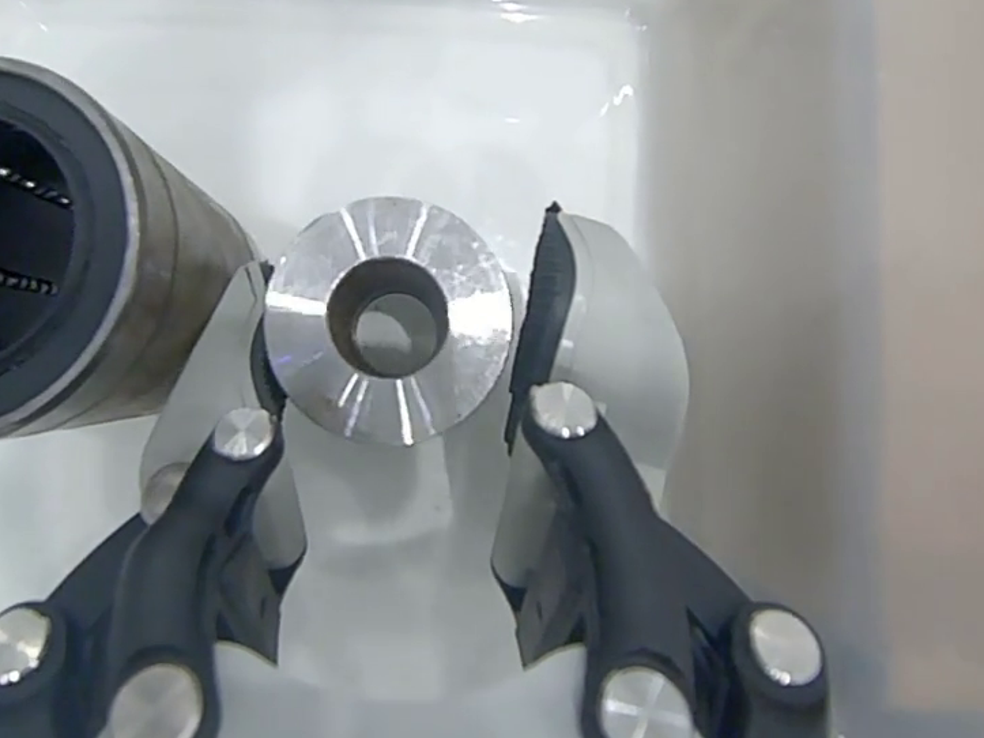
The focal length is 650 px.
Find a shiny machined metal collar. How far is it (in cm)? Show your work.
Location: (463, 283)
Opposite edges: (264, 322), (513, 322)
Size in the image = 513 − 264 = 249 px
Real size ≈ 3.9 cm
Depth = focal length × real size ÷ size in the image = 650 × 3.9 ÷ 249 = 10.2 cm
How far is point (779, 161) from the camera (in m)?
0.106
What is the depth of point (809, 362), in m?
0.094
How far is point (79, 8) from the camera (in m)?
0.162
